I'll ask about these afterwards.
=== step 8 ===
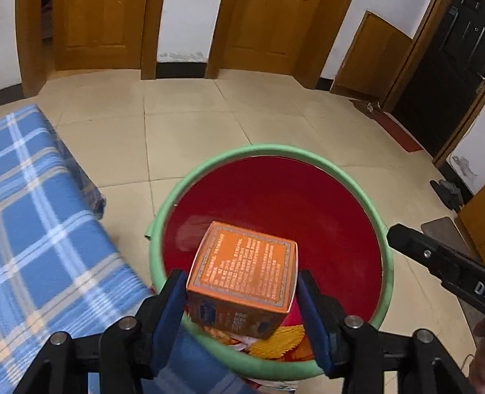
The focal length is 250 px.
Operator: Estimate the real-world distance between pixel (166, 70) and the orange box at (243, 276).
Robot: roughly 171.8 centimeters
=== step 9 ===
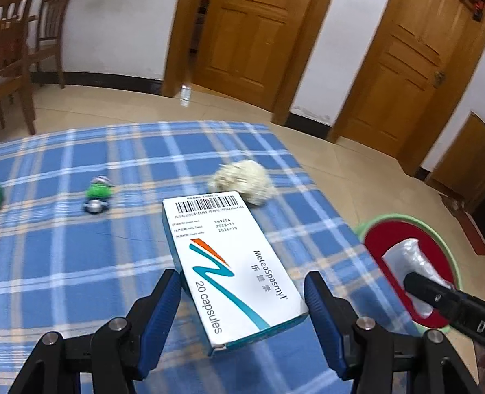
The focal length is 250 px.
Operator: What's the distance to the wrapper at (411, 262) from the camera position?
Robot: It's roughly 16.4 centimeters from the lens.
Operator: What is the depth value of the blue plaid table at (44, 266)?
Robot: The depth is 16.7 centimeters.
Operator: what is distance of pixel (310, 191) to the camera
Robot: Approximately 34.1 centimeters.
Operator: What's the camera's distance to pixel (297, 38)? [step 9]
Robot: Close to 154.8 centimeters.
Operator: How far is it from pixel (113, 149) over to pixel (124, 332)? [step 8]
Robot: Straight line: 110.1 centimeters.
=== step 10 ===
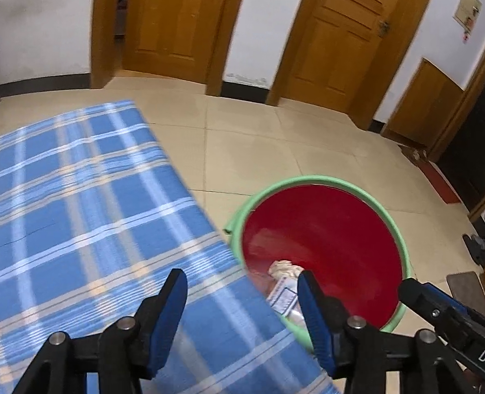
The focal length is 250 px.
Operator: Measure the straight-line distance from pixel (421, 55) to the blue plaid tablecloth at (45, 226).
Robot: Straight line: 243.8 centimeters.
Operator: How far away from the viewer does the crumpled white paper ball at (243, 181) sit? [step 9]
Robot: Maybe 26.9 centimeters.
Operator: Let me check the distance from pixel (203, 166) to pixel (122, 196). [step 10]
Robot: About 93.4 centimeters, straight-line.
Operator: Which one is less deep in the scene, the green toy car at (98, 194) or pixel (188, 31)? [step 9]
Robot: The green toy car at (98, 194), it seems.
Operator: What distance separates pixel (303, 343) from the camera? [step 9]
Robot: Estimated at 18.1 centimeters.
